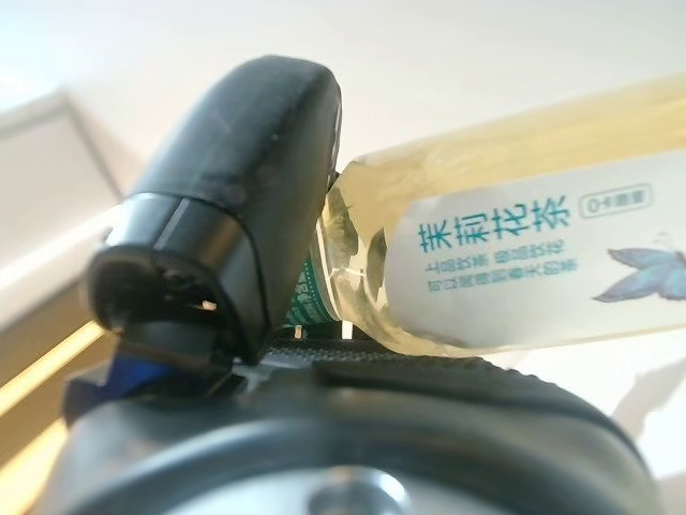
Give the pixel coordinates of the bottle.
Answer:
(515,259)

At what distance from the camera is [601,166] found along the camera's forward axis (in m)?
0.071

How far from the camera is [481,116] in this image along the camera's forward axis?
0.227 metres

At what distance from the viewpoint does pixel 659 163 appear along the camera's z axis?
2.69 inches

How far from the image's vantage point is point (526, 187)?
0.243ft

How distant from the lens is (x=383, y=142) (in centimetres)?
27.8

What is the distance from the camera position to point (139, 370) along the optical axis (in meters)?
0.054

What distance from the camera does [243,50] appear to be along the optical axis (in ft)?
0.984
